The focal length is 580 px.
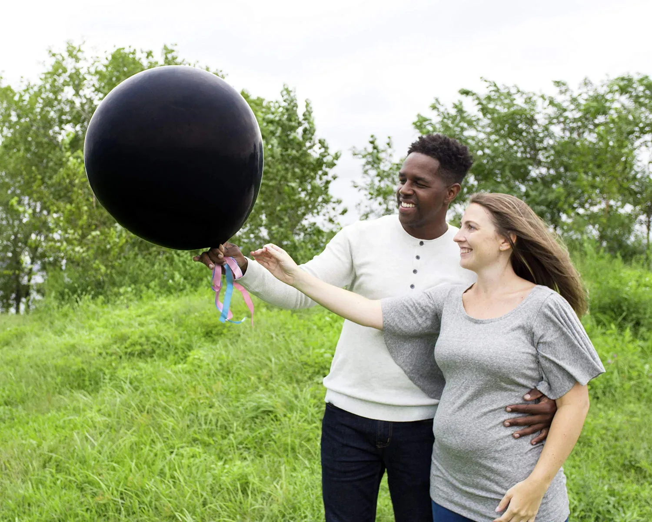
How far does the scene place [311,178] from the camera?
25.7 ft

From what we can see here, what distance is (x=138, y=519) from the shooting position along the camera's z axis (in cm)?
329

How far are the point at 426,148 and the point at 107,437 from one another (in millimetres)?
3265

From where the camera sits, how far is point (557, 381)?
69.2 inches

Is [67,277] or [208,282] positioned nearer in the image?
[208,282]

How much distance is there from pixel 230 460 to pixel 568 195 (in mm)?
10339

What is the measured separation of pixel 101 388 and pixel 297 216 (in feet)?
12.0

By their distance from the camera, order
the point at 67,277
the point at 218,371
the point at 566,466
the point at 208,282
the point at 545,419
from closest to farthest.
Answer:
the point at 545,419
the point at 566,466
the point at 218,371
the point at 208,282
the point at 67,277

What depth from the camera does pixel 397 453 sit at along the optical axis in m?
2.06

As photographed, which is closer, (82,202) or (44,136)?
(82,202)

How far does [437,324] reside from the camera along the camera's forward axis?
2.08 meters

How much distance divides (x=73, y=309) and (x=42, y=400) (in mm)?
3692

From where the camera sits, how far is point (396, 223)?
7.29 feet

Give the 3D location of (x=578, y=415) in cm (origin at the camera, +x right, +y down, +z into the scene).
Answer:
(77, 47, 177)

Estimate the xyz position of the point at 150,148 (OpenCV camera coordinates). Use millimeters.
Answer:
(-417, -267, 1368)

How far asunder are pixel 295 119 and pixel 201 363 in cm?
382

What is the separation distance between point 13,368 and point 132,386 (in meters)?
1.90

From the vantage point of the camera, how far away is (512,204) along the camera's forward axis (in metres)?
1.98

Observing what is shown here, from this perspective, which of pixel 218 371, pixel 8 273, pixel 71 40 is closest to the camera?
pixel 218 371

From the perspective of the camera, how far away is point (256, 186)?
1.64 m

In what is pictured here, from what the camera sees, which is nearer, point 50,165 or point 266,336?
point 266,336

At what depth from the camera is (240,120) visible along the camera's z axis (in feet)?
4.85

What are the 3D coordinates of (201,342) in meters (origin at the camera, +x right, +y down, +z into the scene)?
(-1.28, 0.84, 5.95)
